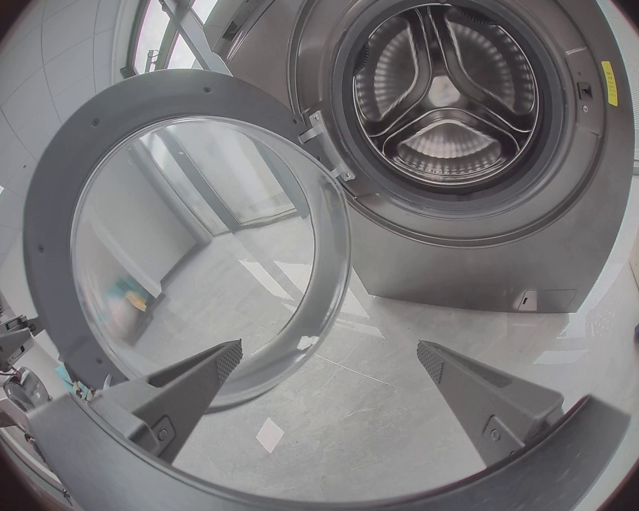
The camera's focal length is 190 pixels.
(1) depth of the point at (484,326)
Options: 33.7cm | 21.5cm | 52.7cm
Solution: 33.7cm
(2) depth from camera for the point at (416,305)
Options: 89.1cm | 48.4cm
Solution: 48.4cm
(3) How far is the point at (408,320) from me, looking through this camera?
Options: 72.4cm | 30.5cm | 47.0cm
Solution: 47.0cm
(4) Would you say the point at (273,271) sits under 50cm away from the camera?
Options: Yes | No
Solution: No
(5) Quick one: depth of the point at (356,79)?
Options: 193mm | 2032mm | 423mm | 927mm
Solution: 193mm
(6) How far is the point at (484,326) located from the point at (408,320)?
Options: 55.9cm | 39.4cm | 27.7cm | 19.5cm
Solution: 19.5cm
